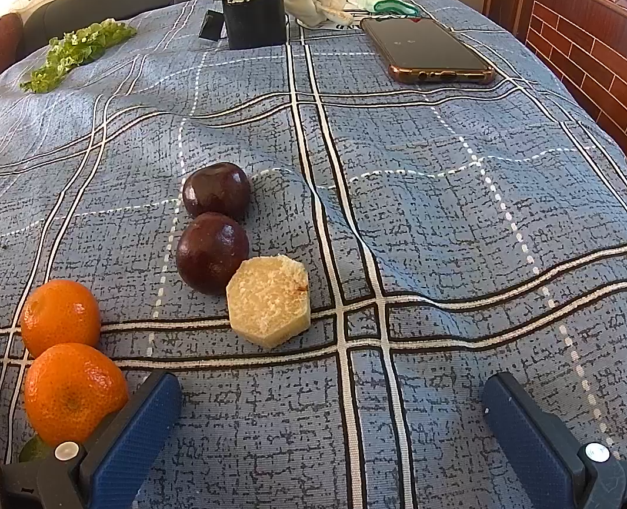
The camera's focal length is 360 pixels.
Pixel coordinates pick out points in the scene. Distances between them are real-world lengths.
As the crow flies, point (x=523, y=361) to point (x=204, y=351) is 10.8 cm.
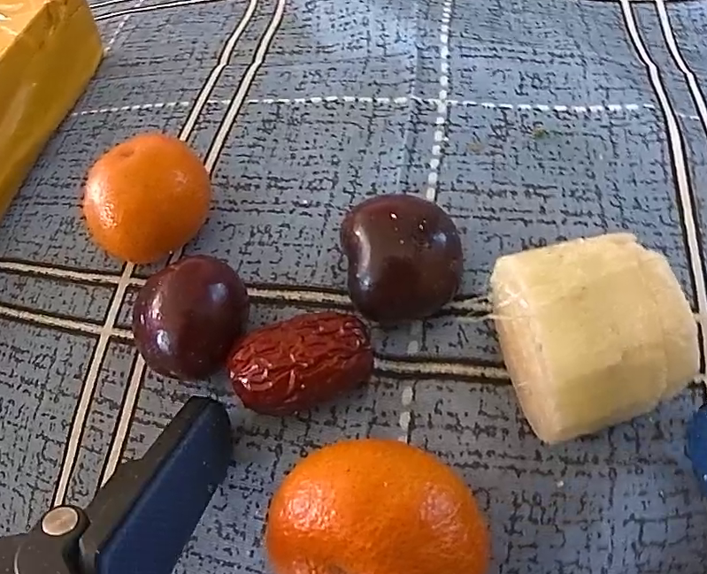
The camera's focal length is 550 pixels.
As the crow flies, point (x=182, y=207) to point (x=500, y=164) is 8.6 cm.
